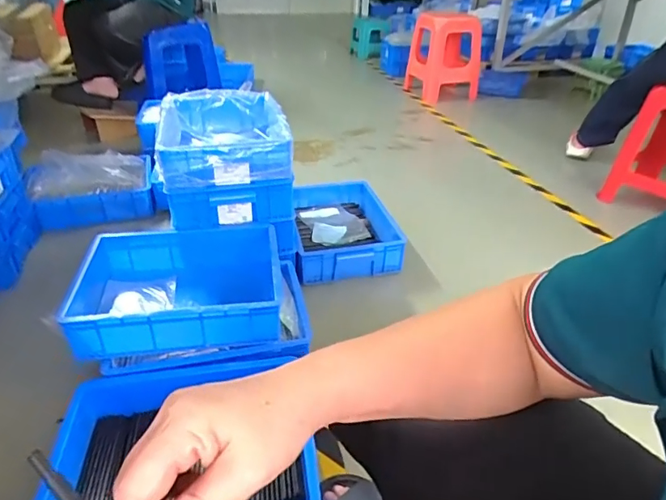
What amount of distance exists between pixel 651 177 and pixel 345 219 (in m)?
1.094

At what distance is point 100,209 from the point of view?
1.586 meters

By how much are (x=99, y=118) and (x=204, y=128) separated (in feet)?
3.829

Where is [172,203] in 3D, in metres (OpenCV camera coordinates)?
(-0.380, -0.111, 1.134)

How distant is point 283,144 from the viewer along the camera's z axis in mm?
1141

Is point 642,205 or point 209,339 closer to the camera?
point 209,339

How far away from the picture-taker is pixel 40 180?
5.559 feet

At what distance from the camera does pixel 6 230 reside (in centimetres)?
129.6

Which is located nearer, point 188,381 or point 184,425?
point 184,425

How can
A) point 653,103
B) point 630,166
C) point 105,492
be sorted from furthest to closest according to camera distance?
1. point 630,166
2. point 653,103
3. point 105,492

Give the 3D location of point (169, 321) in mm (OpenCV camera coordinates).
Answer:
(-308, 135, 911)

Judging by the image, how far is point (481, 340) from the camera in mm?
361

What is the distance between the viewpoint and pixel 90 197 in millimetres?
1573

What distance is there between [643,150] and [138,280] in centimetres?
161.7

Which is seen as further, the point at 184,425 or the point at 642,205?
the point at 642,205

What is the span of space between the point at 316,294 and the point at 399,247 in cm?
25.9

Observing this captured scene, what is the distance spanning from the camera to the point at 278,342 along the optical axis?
965 millimetres

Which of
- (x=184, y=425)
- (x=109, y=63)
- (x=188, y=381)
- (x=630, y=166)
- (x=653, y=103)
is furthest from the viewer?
(x=109, y=63)

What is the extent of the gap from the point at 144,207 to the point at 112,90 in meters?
1.139

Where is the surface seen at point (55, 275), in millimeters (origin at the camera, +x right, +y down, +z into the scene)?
(-836, 76, 1456)

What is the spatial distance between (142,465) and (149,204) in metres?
1.526

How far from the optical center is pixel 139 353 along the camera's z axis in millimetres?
937

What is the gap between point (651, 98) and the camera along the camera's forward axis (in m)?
1.385
